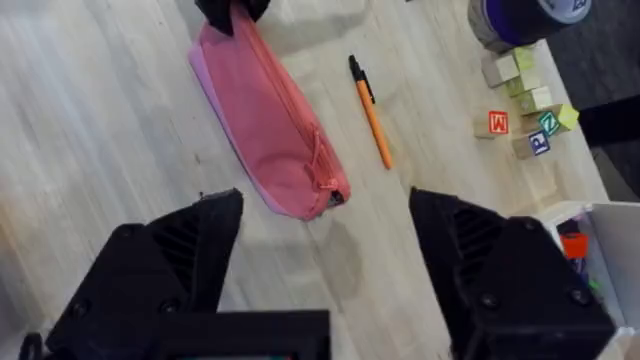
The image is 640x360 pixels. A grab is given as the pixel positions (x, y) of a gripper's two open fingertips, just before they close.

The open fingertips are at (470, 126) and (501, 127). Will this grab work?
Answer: Yes

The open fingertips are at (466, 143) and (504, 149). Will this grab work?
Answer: No

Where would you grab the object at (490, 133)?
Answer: [[467, 116], [503, 136]]

